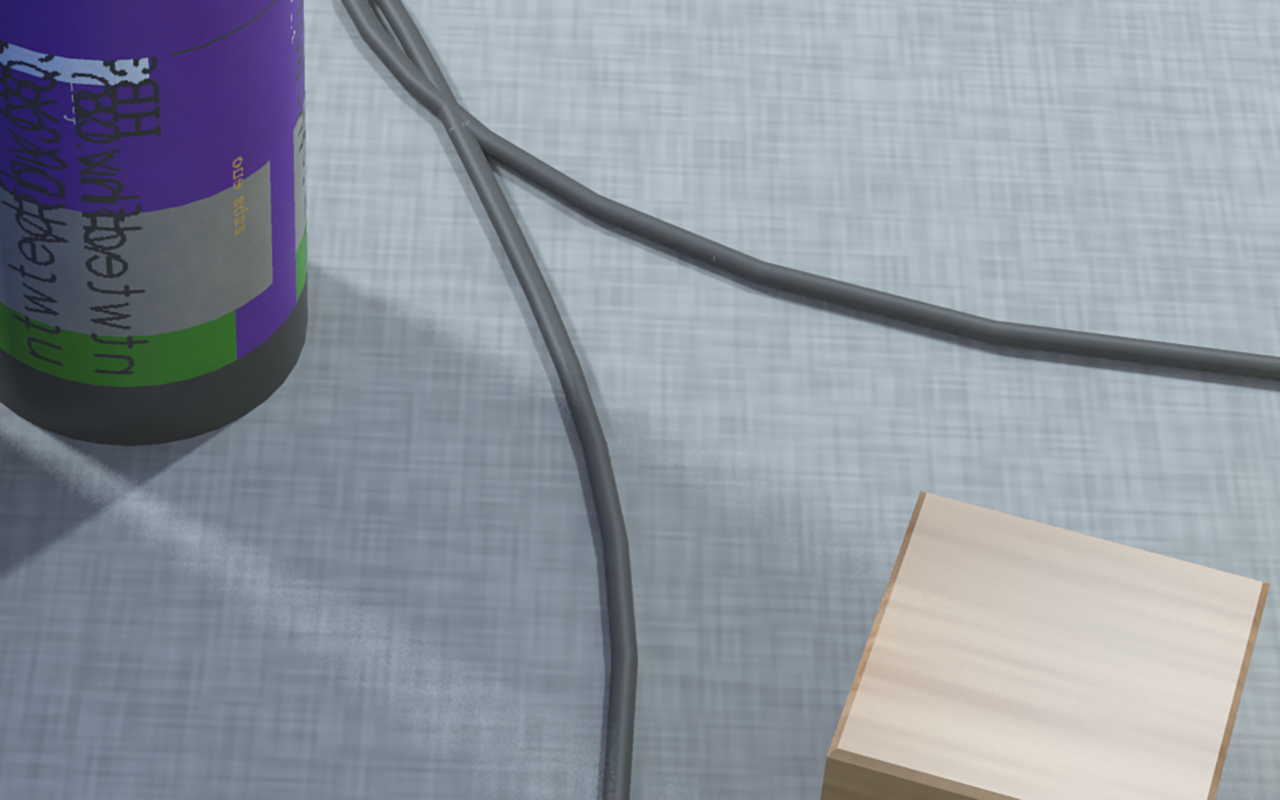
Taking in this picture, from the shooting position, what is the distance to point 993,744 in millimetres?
534

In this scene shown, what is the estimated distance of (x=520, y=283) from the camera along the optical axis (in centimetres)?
66.9

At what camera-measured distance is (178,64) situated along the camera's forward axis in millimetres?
579

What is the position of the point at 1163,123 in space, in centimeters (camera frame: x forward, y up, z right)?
(71.2, 5.3, 10.1)

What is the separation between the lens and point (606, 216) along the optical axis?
68.1 centimetres

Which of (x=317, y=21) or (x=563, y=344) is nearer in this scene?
(x=563, y=344)

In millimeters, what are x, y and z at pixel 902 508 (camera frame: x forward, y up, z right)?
(639, -19, 46)

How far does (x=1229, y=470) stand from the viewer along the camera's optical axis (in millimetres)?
650

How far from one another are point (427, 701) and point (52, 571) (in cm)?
6.9

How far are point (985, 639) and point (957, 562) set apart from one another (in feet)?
0.050

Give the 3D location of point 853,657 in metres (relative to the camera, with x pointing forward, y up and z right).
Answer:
(0.615, -0.043, 0.036)

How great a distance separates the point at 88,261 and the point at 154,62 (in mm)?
45

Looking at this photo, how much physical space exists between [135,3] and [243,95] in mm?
32

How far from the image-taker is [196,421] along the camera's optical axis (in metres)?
0.639

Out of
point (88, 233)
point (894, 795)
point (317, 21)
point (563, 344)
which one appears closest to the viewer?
point (894, 795)

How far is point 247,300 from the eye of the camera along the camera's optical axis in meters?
0.626

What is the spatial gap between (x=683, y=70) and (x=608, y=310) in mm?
68

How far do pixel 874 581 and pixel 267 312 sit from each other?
0.114 meters

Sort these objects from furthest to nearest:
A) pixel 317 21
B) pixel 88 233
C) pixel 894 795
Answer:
pixel 317 21
pixel 88 233
pixel 894 795

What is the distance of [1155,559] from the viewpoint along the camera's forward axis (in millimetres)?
560

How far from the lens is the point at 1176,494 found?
645 millimetres

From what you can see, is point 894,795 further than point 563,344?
No

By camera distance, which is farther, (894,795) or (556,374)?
(556,374)
